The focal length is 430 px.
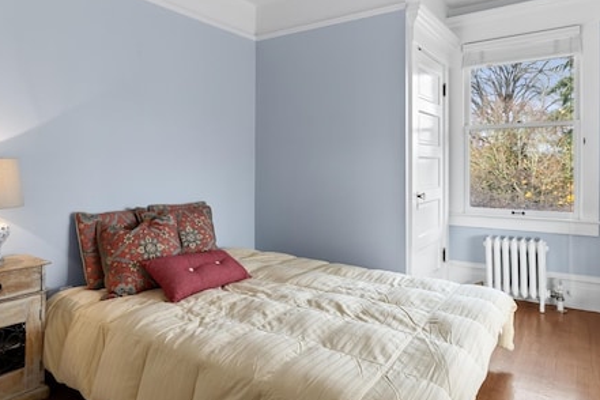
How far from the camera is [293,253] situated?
151 inches

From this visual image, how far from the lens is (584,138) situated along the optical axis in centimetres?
346

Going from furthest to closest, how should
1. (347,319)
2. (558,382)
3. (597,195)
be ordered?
1. (597,195)
2. (558,382)
3. (347,319)

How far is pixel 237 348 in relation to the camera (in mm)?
1732

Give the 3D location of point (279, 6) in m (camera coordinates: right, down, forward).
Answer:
(-0.18, -1.75, 3.76)

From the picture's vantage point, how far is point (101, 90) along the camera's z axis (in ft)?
9.16

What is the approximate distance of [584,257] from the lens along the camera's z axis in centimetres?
355

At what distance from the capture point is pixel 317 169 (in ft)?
11.9

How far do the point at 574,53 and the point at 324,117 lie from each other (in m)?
2.16

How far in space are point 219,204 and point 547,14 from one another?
128 inches

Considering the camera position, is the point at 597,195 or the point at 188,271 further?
the point at 597,195

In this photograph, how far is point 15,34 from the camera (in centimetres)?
237

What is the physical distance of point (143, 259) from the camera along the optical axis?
2495mm

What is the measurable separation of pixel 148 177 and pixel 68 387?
1.40 m

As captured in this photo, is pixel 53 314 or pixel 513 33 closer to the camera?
pixel 53 314

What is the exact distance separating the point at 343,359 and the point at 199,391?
1.83 feet

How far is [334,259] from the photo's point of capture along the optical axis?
3.60 m

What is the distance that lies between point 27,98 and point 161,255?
1.18m

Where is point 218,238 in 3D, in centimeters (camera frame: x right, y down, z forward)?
(-70, 33, 371)

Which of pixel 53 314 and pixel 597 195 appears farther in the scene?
pixel 597 195

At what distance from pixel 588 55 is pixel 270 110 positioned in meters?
2.71

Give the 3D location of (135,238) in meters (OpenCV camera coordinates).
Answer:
(-0.96, 0.22, 2.53)

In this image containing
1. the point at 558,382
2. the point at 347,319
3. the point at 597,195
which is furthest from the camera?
the point at 597,195
